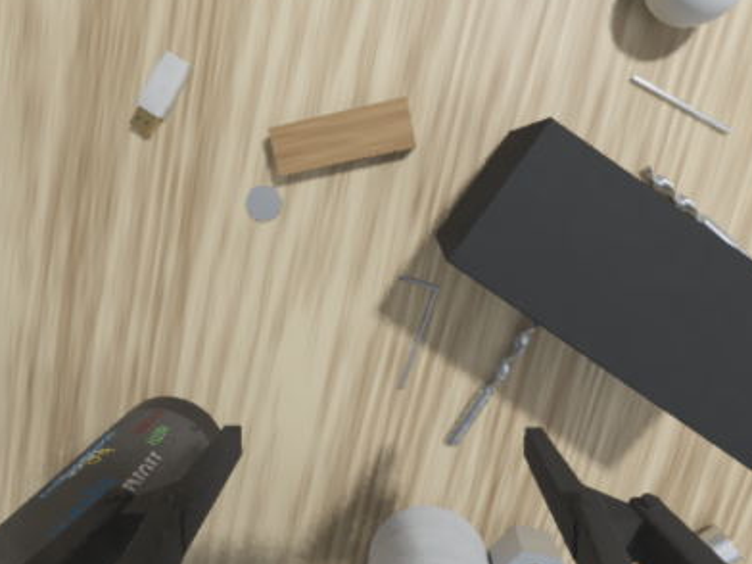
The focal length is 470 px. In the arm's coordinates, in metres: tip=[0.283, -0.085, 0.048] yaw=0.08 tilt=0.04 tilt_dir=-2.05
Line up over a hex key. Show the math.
Hex key: pixel (423, 325)
Where the gripper would land: (390, 330)
Gap right in the picture ≈ 0.018 m
Gap up in the picture ≈ 0.004 m
Picture right, in the arm's axes = (cos(yaw), sin(yaw)) = (cos(0.08), sin(0.08)) = (0.997, 0.080)
Picture up, in the arm's axes = (-sin(yaw), cos(yaw)) = (-0.080, 0.997)
Move = gap right · picture right + gap up · picture up = 0.018 · (0.997, 0.080) + 0.004 · (-0.080, 0.997) = (0.018, 0.005) m
New position = tip + move = (0.283, -0.085) + (0.018, 0.005) = (0.301, -0.080) m
Distance to move = √(0.018² + 0.005²) = 0.019 m
Lined up before moving (within 0.02 m)? 0.019 < 0.02, so yes
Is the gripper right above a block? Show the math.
Block: pixel (342, 137)
Where the gripper would land: (390, 330)
Gap right in the picture ≈ -0.023 m
Gap up in the picture ≈ 0.109 m
Picture right, in the arm's axes = (cos(yaw), sin(yaw)) = (cos(0.08), sin(0.08)) = (0.997, 0.080)
Picture up, in the arm's axes = (-sin(yaw), cos(yaw)) = (-0.080, 0.997)
Move = gap right · picture right + gap up · picture up = -0.023 · (0.997, 0.080) + 0.109 · (-0.080, 0.997) = (-0.032, 0.107) m
New position = tip + move = (0.283, -0.085) + (-0.032, 0.107) = (0.251, 0.022) m
Distance to move = √((-0.032)² + 0.107²) = 0.112 m
Lined up (within 0.02 m)? 0.112 ≥ 0.02, so no
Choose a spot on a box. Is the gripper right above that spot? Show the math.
Box: pixel (645, 290)
Where the gripper would land: (390, 330)
Gap right in the picture ≈ 0.103 m
Gap up in the picture ≈ 0.043 m
Picture right, in the arm's axes = (cos(yaw), sin(yaw)) = (cos(0.08), sin(0.08)) = (0.997, 0.080)
Picture up, in the arm's axes = (-sin(yaw), cos(yaw)) = (-0.080, 0.997)
Move = gap right · picture right + gap up · picture up = 0.103 · (0.997, 0.080) + 0.043 · (-0.080, 0.997) = (0.099, 0.051) m
New position = tip + move = (0.283, -0.085) + (0.099, 0.051) = (0.382, -0.034) m
Distance to move = √(0.099² + 0.051²) = 0.111 m
Lined up (within 0.02 m)? 0.111 ≥ 0.02, so no
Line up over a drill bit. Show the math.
Drill bit: pixel (490, 388)
Where the gripper would land: (390, 330)
Gap right in the picture ≈ 0.056 m
Gap up in the picture ≈ -0.033 m
Picture right, in the arm's axes = (cos(yaw), sin(yaw)) = (cos(0.08), sin(0.08)) = (0.997, 0.080)
Picture up, in the arm's axes = (-sin(yaw), cos(yaw)) = (-0.080, 0.997)
Move = gap right · picture right + gap up · picture up = 0.056 · (0.997, 0.080) + (-0.033) · (-0.080, 0.997) = (0.058, -0.028) m
New position = tip + move = (0.283, -0.085) + (0.058, -0.028) = (0.341, -0.113) m
Distance to move = √(0.058² + (-0.028)²) = 0.064 m
Lined up before moving (within 0.02 m)? 0.064 ≥ 0.02, so no
